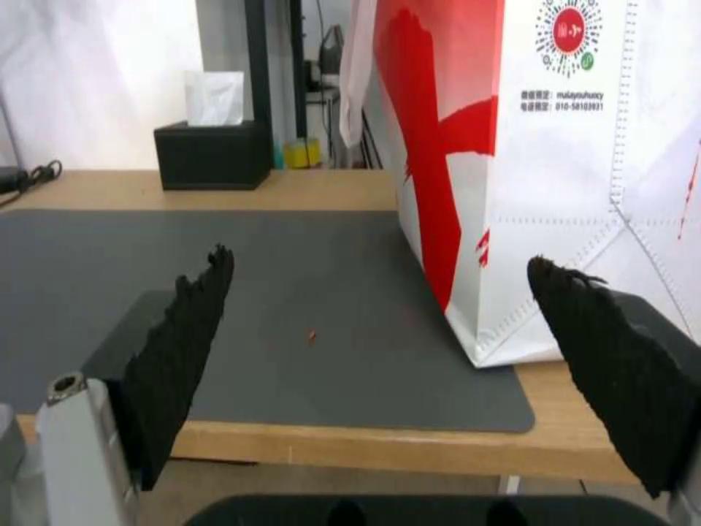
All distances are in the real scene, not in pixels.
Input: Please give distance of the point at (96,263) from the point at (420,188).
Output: Approx. 0.440 metres.
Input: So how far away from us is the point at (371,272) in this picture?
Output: Approx. 0.453 metres.
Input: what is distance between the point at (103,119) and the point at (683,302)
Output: Approx. 1.111 metres.
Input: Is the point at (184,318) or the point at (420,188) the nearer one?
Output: The point at (184,318).
